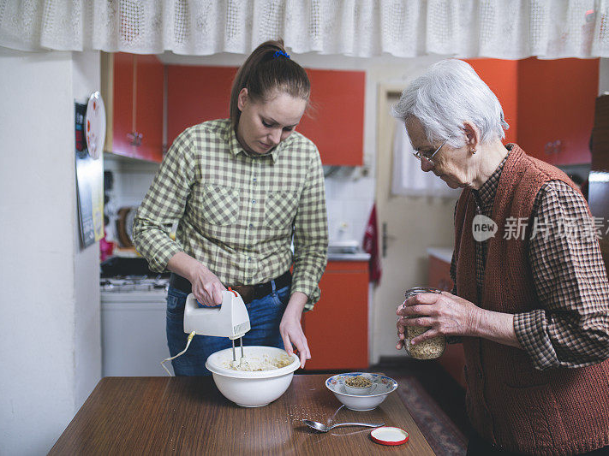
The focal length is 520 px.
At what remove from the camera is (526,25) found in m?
1.54

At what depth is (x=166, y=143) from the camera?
3.69 meters

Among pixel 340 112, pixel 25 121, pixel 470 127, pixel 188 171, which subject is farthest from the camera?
pixel 340 112

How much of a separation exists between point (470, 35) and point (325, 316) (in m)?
2.26

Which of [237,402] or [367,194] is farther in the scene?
[367,194]

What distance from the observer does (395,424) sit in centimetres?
112

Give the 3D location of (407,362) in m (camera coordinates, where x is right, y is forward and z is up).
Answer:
(0.79, 4.00, -1.04)

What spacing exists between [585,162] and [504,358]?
6.31ft

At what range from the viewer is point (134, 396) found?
4.19 ft

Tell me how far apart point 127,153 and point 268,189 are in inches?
55.7

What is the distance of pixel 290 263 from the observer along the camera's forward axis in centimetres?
163

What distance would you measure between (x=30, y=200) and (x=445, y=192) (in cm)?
298

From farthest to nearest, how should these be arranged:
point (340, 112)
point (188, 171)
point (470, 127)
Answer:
point (340, 112) → point (188, 171) → point (470, 127)

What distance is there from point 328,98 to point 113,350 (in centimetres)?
212

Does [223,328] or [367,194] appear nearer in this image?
[223,328]

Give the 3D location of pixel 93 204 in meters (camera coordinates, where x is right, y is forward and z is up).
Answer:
(-0.82, 2.06, 0.09)

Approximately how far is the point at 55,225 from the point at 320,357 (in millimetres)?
2108

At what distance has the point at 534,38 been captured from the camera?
60.3 inches

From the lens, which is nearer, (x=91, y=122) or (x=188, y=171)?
(x=188, y=171)

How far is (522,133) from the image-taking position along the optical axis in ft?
10.9

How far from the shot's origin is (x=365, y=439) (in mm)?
1054

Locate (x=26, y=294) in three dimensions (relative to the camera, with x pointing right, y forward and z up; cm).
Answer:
(-95, 182, -23)

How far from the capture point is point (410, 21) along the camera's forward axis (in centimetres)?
156
